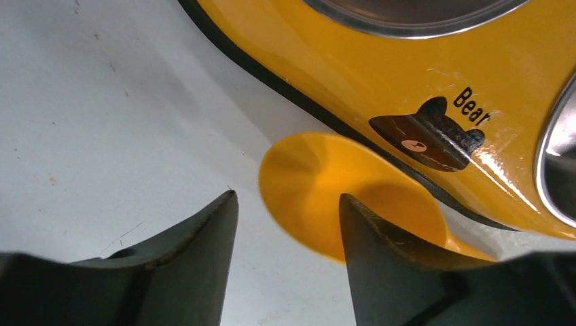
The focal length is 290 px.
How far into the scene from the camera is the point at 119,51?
14.6 centimetres

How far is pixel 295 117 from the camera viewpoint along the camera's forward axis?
0.549 ft

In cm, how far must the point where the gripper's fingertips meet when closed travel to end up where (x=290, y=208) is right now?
3.8

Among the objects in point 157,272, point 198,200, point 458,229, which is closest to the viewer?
point 157,272

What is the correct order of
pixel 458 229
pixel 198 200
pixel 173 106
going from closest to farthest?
pixel 173 106, pixel 198 200, pixel 458 229

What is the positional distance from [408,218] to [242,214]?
107 millimetres

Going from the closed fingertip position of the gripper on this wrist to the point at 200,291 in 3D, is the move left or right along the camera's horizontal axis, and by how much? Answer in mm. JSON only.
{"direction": "left", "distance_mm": 25}

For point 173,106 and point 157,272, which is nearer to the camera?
point 157,272

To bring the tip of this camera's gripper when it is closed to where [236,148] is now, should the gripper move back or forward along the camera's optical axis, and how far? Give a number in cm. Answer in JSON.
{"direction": "forward", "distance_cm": 2.6}

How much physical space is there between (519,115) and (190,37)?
0.506 feet

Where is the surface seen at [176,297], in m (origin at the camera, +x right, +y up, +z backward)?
(-0.028, -0.033, -0.072)

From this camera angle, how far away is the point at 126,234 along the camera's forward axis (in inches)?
8.16

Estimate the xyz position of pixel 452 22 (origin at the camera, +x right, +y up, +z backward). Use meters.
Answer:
(0.058, 0.051, -0.104)

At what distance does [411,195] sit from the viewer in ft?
0.553

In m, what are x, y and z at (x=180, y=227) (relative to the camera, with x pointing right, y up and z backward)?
(-0.037, -0.021, -0.098)

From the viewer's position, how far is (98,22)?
13.9cm

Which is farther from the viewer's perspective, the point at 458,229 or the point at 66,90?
the point at 458,229

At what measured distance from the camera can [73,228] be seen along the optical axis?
20.3 centimetres

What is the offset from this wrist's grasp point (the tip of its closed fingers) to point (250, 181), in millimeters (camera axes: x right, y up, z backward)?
(-23, 6, -39)

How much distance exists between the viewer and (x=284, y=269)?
0.760 ft

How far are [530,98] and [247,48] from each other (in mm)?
124

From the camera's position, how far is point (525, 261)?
36 mm

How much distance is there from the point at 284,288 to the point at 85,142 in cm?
17.9

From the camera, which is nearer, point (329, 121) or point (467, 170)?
point (467, 170)

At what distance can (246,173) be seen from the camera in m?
0.185

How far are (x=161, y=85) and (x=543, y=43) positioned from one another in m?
0.171

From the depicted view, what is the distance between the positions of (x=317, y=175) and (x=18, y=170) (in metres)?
0.184
